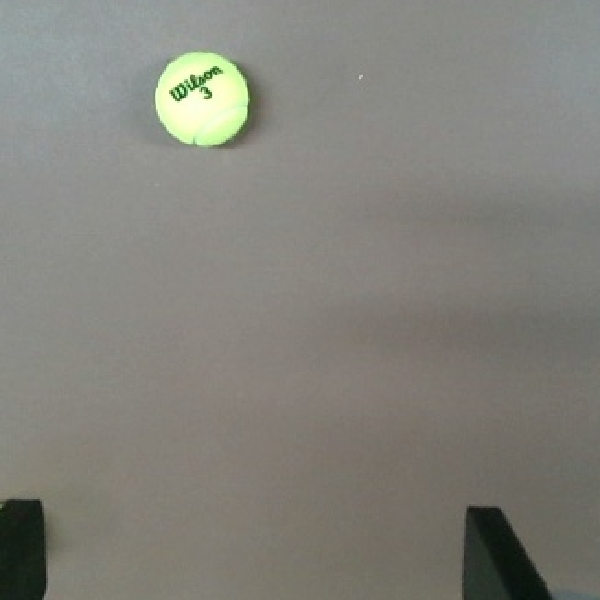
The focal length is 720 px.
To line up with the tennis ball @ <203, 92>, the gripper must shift left.
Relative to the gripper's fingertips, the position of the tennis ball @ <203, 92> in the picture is higher.
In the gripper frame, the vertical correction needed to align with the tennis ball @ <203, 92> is 6.4 inches up.
